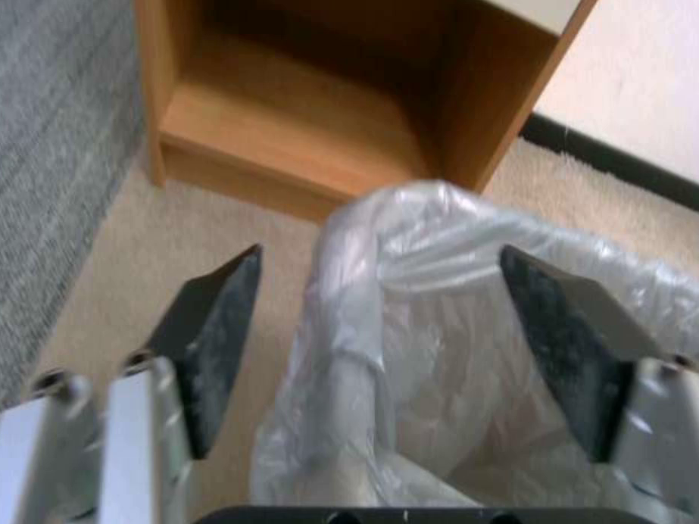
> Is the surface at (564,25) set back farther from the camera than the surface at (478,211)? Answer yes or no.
yes
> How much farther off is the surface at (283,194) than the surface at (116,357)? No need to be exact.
13 centimeters
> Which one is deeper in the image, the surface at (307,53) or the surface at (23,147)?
the surface at (307,53)
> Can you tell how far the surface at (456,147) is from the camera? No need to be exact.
52 centimeters
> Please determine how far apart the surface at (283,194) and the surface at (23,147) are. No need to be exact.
30 centimeters
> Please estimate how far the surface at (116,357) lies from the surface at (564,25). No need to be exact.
47 centimeters
